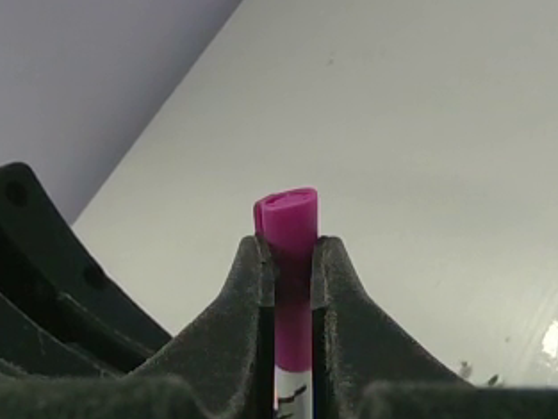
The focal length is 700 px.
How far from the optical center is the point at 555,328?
0.355 m

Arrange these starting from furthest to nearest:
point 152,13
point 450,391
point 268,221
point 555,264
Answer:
1. point 152,13
2. point 555,264
3. point 268,221
4. point 450,391

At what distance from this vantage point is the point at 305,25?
0.700 m

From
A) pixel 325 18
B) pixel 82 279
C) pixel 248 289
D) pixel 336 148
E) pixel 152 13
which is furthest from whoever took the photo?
pixel 152 13

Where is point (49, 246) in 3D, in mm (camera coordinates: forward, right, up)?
(191, -62, -10)

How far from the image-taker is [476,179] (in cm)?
44.5

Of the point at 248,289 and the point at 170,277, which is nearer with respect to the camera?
the point at 248,289

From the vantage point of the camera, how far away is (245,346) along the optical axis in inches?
3.52

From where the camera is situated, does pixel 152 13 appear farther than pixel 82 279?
Yes

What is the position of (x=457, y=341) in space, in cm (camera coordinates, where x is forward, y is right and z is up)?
(38.6, 9.8, -7.2)

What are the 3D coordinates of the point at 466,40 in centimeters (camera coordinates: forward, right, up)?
(53.3, 14.5, 13.1)

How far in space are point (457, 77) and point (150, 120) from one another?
0.420 m

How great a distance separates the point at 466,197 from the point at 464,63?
129 millimetres

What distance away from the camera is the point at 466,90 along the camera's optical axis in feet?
1.639

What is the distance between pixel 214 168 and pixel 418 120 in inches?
8.27

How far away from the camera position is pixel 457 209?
440 millimetres

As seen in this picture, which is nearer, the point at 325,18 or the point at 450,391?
the point at 450,391

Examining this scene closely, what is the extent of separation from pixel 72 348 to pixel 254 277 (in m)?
0.076

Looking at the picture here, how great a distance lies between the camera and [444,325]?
397 millimetres

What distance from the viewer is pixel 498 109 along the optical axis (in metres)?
0.469

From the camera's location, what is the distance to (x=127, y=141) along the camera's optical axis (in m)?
0.812

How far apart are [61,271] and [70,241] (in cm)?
1.1

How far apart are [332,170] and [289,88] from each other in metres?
0.141
